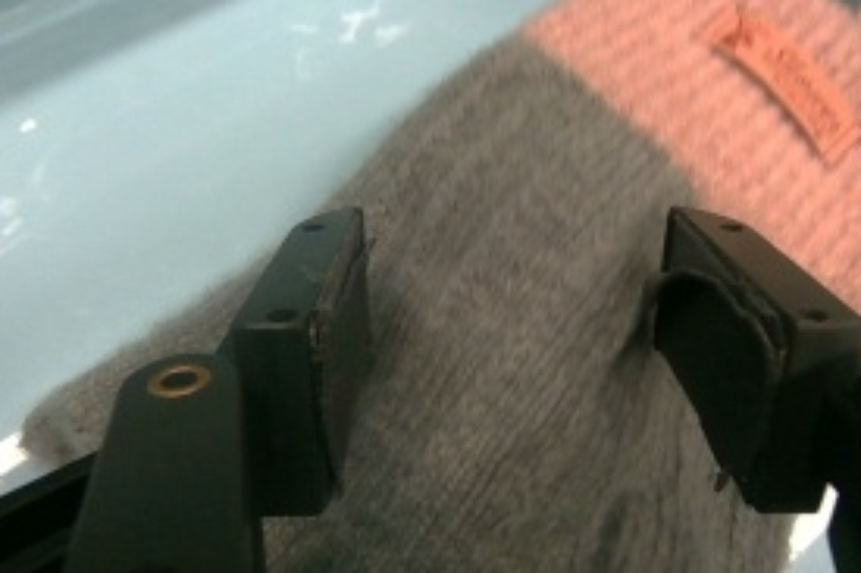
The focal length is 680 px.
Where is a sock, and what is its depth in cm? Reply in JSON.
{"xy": [489, 399], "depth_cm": 10.0}
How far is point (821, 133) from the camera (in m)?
0.118
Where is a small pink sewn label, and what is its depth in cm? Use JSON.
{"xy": [743, 32], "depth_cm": 12.4}
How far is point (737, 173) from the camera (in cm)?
11.6
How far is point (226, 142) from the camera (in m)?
0.140
